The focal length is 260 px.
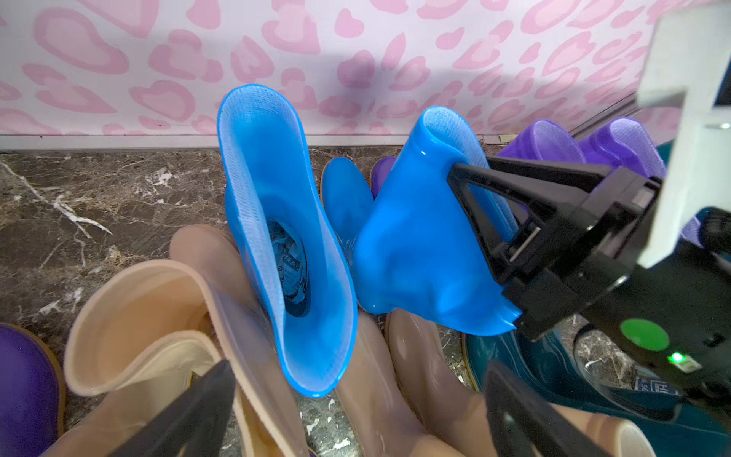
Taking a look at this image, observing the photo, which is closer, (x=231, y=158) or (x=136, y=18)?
(x=231, y=158)

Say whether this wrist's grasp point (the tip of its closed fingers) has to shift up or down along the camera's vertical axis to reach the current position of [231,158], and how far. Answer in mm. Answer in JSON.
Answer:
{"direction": "up", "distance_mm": 87}

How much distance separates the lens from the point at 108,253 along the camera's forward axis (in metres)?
0.338

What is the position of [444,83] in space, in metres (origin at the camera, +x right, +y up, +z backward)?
(0.147, 0.227, -0.428)

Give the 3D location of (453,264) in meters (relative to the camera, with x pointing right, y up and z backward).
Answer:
(0.077, -0.028, -0.206)

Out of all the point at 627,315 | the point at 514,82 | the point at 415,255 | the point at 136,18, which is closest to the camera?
the point at 627,315

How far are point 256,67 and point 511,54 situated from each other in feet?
1.251

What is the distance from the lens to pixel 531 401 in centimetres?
7.1

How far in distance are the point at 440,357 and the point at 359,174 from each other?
0.292 meters

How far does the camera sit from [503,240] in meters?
0.169

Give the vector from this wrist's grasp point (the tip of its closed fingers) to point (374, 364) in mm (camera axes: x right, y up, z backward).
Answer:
(23, -118, -242)

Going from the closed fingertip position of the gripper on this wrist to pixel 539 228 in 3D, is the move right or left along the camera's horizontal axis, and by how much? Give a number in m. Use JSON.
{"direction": "right", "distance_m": 0.095}

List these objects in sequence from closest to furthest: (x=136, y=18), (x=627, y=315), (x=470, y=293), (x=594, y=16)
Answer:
(x=627, y=315), (x=470, y=293), (x=136, y=18), (x=594, y=16)

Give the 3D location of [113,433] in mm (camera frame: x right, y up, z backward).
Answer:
(-195, -155, -205)

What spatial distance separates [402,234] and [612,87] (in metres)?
0.626

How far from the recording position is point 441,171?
187mm

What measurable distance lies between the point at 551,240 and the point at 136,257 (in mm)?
452

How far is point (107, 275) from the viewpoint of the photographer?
0.332 metres

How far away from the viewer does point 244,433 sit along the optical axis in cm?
11.5

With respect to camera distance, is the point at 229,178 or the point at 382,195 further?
the point at 382,195

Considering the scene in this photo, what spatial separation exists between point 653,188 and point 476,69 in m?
0.355

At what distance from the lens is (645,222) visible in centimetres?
11.8

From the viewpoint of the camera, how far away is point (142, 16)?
0.843 ft

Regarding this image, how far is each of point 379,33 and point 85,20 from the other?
30.7cm

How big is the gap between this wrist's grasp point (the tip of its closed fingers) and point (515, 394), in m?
0.051

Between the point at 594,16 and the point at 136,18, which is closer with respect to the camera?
the point at 136,18

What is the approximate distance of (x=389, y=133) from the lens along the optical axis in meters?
0.529
